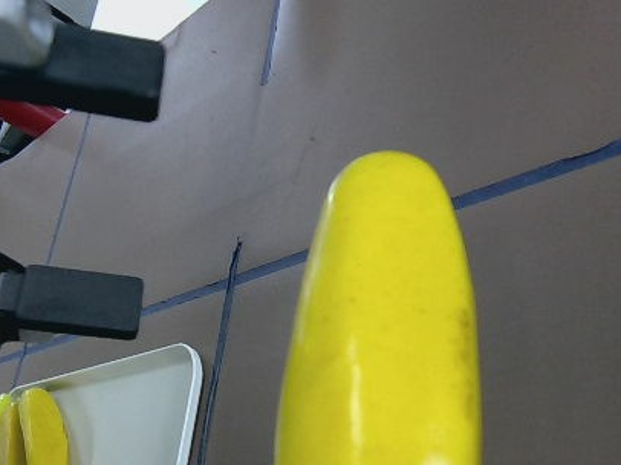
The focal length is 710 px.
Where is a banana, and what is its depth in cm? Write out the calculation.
Pixel: (377, 462)
Edge pixels: (278, 416), (479, 423)
Apparent size = sqrt((479 - 278)^2 + (423 - 416)^2) = 201 px
Real size ≈ 4.0 cm
Distance from the camera = focal length * real size / apparent size = 710 * 4.0 / 201 = 14.1 cm
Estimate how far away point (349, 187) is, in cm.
18.0
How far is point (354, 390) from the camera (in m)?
0.14
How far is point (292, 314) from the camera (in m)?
0.52
